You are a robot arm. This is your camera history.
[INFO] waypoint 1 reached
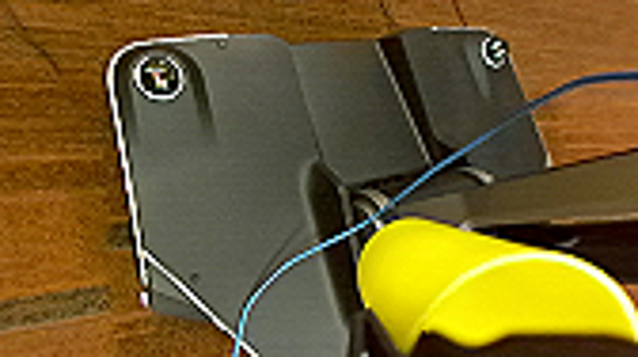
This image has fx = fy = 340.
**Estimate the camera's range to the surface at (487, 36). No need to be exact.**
~0.61 m

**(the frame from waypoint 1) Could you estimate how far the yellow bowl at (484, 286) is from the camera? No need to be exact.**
~0.16 m

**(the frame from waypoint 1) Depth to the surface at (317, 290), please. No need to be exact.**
~0.40 m

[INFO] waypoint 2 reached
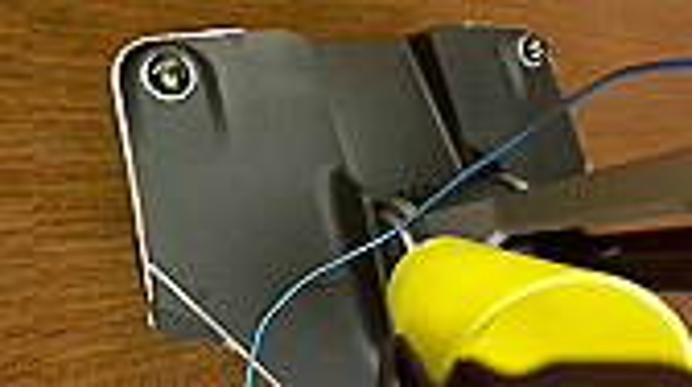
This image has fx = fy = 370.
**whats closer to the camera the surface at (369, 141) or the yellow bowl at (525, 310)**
The yellow bowl at (525, 310)

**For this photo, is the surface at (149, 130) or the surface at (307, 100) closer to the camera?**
The surface at (149, 130)

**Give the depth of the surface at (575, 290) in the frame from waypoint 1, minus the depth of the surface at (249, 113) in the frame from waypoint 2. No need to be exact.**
-0.29 m

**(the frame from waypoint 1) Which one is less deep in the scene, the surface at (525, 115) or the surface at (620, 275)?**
The surface at (620, 275)

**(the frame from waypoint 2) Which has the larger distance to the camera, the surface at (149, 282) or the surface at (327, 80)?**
The surface at (327, 80)

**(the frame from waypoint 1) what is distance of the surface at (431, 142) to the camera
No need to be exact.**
~0.53 m

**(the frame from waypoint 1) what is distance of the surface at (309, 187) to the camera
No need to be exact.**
~0.43 m

